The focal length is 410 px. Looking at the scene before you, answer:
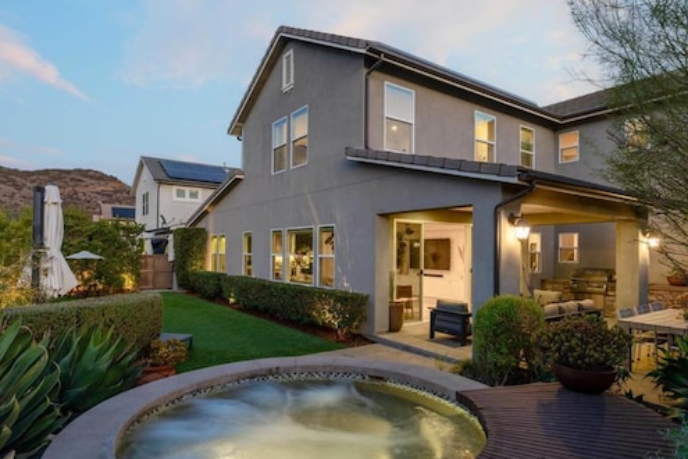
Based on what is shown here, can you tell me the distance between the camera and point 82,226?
15.5 m

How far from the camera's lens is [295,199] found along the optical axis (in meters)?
13.0

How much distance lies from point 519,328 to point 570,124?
38.1 ft

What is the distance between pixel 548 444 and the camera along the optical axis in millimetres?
3671

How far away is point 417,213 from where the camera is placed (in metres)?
10.3

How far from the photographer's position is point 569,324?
205 inches

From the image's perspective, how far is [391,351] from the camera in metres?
8.77

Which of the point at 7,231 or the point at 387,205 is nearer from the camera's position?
the point at 387,205

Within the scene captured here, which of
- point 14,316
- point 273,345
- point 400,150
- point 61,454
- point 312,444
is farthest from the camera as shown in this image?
point 400,150

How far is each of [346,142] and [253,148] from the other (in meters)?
6.12

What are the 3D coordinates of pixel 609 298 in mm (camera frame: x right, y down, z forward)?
(9168, 2385, 13828)

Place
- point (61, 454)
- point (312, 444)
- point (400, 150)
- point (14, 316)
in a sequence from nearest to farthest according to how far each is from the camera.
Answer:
point (61, 454), point (312, 444), point (14, 316), point (400, 150)

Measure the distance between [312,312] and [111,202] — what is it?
60.3 meters

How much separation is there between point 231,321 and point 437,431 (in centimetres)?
837

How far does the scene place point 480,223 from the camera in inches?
300

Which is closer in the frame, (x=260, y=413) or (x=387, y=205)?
(x=260, y=413)

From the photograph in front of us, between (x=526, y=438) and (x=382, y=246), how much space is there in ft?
20.9

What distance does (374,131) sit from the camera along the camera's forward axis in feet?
34.4

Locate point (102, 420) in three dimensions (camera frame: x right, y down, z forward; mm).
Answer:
(-2597, 2059, 4356)

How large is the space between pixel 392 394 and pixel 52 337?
5073mm

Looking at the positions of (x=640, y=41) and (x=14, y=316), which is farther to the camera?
(x=14, y=316)

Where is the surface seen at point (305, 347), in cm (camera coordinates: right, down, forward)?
(-88, 268, 921)

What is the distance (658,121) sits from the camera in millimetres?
4158
